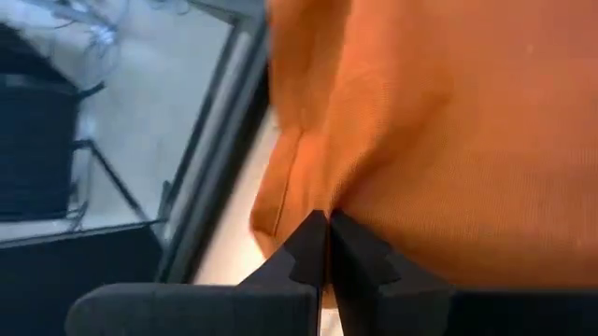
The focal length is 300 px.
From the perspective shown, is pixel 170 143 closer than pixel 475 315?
No

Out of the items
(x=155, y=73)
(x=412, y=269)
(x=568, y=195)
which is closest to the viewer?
(x=412, y=269)

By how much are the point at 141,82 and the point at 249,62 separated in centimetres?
175.2

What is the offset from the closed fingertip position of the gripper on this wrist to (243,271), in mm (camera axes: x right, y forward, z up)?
(-48, 86, -46)

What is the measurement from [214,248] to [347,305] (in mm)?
151

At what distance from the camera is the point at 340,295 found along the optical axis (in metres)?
0.088

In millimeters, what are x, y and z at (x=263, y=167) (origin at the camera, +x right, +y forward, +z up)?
(-23, 185, 2)

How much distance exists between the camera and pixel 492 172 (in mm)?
102

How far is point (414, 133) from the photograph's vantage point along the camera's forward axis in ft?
0.359

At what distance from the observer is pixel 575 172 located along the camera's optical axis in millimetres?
95

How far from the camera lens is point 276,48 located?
145 millimetres

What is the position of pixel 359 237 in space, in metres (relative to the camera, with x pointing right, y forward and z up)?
(0.015, 0.080, -0.018)

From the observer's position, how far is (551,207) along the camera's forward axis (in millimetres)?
96

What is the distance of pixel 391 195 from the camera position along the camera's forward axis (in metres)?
0.107

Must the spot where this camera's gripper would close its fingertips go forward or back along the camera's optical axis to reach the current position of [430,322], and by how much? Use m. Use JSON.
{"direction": "back", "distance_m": 0.069}

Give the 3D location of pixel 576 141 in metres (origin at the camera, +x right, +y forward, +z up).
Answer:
(0.088, 0.096, 0.010)

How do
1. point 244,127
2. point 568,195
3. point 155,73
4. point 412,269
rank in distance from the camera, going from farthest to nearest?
point 155,73 → point 244,127 → point 568,195 → point 412,269

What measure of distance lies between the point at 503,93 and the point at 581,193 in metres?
0.040

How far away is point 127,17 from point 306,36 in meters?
2.025

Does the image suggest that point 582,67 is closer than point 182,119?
Yes

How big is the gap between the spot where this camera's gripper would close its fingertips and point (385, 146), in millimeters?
34

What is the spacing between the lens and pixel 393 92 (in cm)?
10.8

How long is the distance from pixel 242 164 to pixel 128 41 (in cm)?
193.5

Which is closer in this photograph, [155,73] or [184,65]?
[184,65]

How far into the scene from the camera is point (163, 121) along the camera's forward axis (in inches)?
60.34

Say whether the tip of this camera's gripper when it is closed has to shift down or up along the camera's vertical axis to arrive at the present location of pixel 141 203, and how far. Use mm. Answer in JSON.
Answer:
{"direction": "down", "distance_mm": 156}
